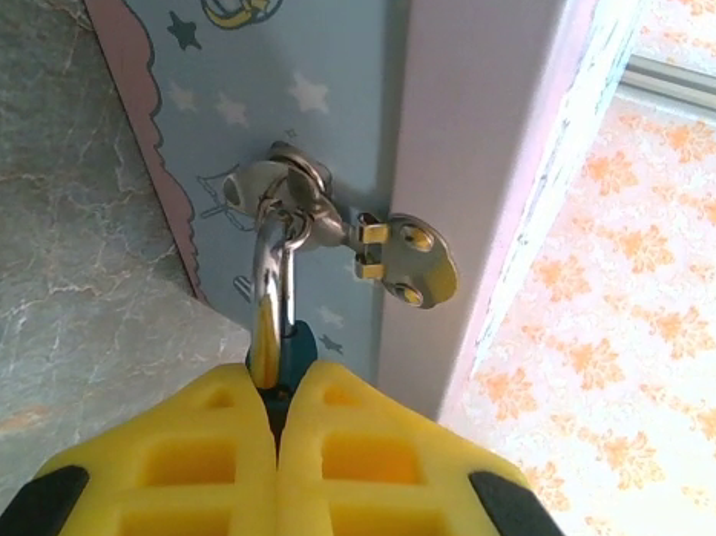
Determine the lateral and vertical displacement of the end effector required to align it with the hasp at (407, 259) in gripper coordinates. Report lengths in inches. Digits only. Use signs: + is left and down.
(-0.7, -0.9)
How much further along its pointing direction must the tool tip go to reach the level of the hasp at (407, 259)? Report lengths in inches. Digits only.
0.2
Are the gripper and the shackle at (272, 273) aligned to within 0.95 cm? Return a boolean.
False
